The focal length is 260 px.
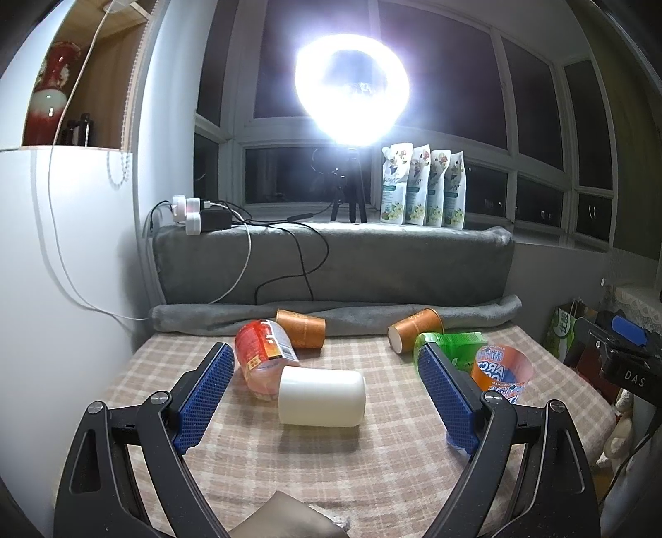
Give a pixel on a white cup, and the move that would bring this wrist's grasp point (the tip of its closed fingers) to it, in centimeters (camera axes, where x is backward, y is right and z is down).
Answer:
(321,397), offset (-12.7, -0.5, 10.0)

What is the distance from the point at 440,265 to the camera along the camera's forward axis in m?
0.509

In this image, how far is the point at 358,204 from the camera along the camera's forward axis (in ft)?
1.851

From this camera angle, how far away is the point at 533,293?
552 millimetres

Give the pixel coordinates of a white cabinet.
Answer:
[50,289]

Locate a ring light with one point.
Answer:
(352,90)

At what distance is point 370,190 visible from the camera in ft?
4.044

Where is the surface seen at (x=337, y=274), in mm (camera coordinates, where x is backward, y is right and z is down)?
(-505, 22, -1)

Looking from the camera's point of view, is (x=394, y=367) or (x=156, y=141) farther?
(x=156, y=141)

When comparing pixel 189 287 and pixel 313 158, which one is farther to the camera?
pixel 313 158

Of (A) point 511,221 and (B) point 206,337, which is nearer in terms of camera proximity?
(B) point 206,337

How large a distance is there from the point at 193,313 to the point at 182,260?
116 mm

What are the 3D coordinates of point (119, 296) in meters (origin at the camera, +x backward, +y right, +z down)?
(-0.401, -0.433, 0.044)

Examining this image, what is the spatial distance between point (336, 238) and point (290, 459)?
38.2 centimetres

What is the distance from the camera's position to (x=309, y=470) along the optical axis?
21.5cm

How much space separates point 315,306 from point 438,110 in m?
1.318

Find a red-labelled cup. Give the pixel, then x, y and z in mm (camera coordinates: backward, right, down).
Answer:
(265,356), at (-303, -77, 102)

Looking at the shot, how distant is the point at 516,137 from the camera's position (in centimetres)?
109.8

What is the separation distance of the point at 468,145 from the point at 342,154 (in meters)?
1.059

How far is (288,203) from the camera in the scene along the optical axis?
126.9cm

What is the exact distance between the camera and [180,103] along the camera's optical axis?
53.0 cm

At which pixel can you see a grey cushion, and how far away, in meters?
[331, 264], 0.498 meters
